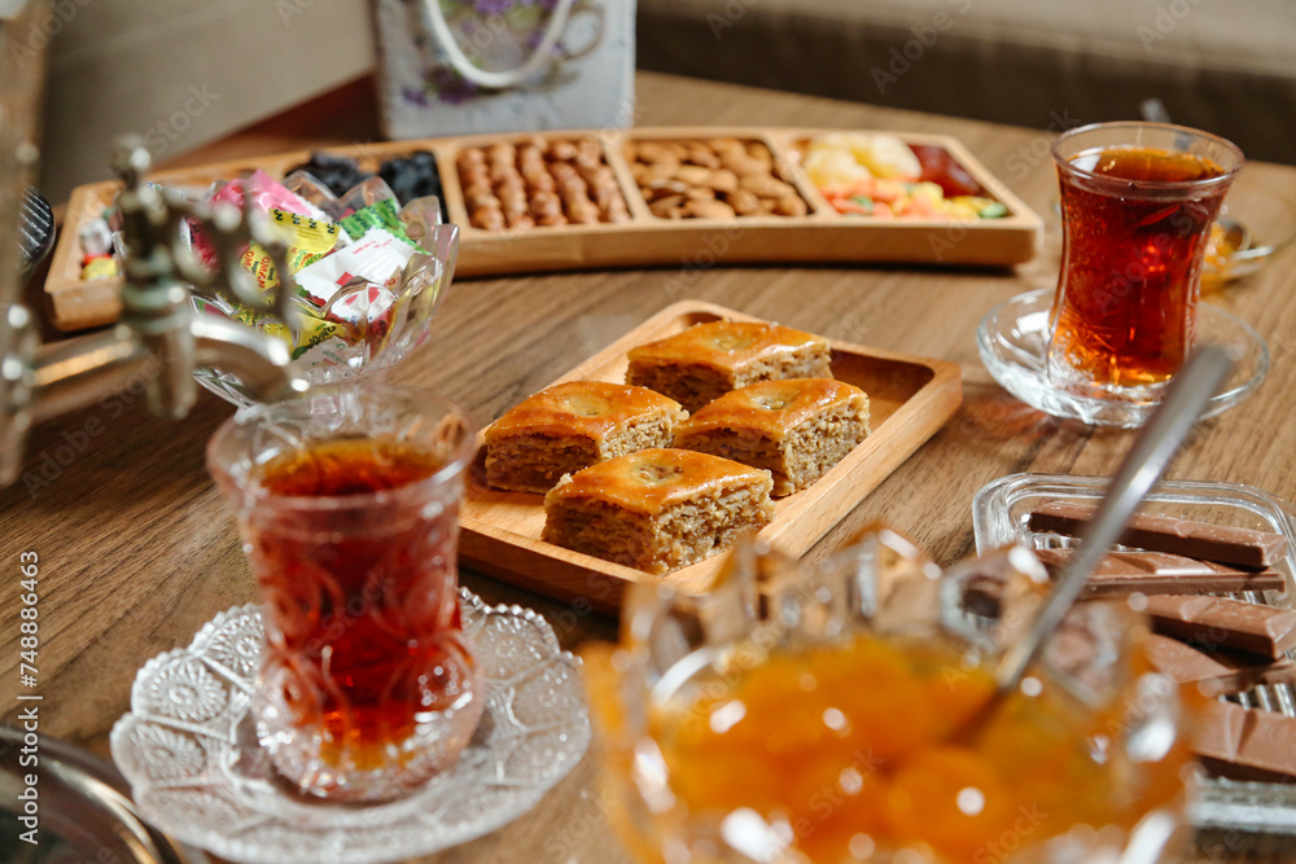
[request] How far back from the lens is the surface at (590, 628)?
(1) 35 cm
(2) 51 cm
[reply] (2)
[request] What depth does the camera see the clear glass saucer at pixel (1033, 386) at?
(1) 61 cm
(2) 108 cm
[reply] (1)
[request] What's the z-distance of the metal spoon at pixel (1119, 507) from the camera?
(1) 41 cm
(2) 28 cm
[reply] (1)
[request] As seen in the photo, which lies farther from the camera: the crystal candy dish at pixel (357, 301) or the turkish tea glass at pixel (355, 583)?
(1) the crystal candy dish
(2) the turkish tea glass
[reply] (1)
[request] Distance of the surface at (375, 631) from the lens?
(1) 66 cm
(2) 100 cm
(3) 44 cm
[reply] (3)
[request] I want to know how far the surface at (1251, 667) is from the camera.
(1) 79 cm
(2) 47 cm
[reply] (2)
